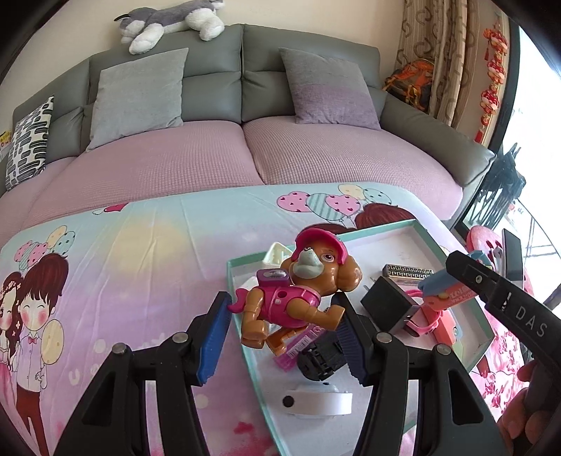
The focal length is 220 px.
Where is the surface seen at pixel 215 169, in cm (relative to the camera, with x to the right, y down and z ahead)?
(-13.9, -15.6, 43.6)

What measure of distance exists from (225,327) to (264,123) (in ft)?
2.600

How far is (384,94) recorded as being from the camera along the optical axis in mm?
901

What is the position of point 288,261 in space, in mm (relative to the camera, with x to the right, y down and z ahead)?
(5, 11, 125)

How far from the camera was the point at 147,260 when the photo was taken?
0.246 m

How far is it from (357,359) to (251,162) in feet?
1.696

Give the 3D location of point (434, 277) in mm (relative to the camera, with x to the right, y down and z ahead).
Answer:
(132, 31, 148)

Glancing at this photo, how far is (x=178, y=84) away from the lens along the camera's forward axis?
1.944ft

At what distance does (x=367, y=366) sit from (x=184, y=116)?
91.9cm

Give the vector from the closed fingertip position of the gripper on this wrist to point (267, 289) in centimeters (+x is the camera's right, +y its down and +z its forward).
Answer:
(-0.6, -1.0, -2.2)

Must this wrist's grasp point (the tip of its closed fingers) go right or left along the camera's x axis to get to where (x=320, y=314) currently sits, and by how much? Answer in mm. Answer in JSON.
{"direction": "right", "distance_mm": 20}

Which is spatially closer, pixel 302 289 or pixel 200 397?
pixel 302 289

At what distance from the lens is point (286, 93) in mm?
741

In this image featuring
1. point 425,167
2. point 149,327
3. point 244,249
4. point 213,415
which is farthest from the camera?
point 425,167

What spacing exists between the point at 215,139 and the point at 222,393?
603mm

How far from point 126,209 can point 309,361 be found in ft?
1.221

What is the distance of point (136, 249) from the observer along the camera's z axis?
0.836 feet

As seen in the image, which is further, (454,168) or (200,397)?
(454,168)

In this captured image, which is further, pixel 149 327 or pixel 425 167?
pixel 425 167

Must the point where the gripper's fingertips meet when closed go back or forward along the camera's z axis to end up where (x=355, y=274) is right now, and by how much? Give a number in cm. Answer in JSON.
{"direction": "back", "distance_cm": 1.8}

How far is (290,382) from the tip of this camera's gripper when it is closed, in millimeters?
102

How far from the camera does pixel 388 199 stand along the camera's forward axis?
1.253 ft

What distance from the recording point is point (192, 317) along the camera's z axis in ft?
0.677

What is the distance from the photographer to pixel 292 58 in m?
0.649

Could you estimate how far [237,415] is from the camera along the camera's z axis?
0.469 ft

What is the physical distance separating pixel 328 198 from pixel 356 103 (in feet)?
2.146

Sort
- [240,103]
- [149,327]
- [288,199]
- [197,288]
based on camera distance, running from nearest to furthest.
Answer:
1. [149,327]
2. [197,288]
3. [288,199]
4. [240,103]
